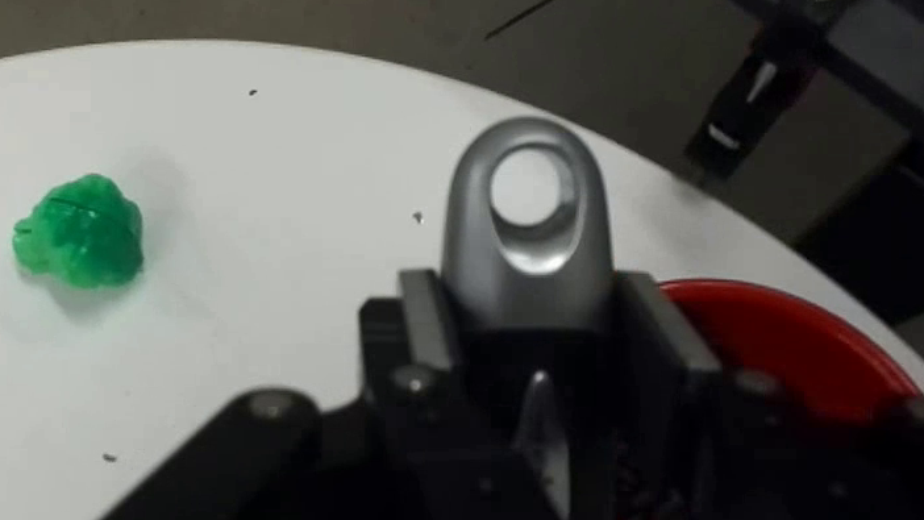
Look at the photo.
**Question:** open gripper how much for the green broccoli-shaped toy?
**Answer:** approx. 58 millimetres

